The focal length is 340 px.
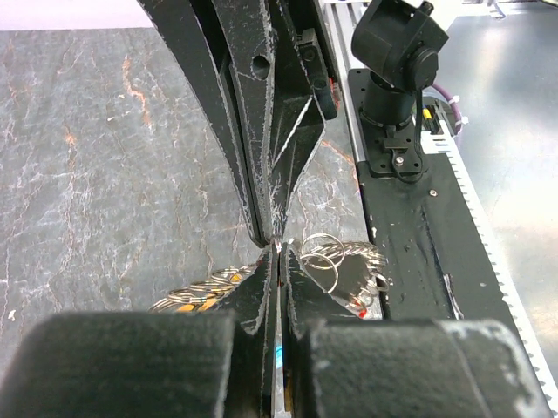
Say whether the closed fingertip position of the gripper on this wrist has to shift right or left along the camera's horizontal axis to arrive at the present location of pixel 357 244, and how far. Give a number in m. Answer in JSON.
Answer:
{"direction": "right", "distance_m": 0.076}

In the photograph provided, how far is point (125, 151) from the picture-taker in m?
0.431

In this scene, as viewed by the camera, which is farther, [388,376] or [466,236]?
[466,236]

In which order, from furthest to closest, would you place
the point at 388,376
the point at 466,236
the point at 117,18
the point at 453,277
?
the point at 117,18 > the point at 466,236 > the point at 453,277 > the point at 388,376

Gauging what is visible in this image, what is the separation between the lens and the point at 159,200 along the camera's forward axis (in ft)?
1.280

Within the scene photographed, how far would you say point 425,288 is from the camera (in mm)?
330

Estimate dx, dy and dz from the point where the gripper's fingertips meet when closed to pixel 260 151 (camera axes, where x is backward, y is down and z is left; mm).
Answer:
(0, -44, 9)

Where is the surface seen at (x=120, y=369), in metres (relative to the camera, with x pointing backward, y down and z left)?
(-0.031, 0.014, 0.015)

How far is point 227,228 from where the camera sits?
369mm

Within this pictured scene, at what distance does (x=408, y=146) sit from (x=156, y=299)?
328mm

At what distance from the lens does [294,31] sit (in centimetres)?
15.8

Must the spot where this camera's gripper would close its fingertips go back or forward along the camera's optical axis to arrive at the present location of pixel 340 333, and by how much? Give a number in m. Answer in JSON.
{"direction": "back", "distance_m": 0.116}

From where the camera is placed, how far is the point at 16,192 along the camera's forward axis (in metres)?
0.397

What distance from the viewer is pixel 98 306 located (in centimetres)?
32.4

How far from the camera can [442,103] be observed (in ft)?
1.561

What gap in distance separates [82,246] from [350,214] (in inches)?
11.40

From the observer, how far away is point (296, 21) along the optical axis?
0.164 meters

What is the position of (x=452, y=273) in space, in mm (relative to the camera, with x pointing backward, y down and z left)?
(-336, 63, -166)

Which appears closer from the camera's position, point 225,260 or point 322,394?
point 322,394

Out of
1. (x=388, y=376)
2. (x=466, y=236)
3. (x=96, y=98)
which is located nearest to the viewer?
(x=388, y=376)

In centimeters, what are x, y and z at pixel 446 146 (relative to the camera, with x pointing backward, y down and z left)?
(-43.2, -8.0, -20.7)

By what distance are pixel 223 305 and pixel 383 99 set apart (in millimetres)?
374

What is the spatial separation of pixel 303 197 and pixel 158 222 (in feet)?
0.537

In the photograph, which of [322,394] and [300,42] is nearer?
[322,394]

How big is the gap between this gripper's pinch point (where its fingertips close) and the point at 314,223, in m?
0.226

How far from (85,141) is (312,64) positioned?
38.7 cm
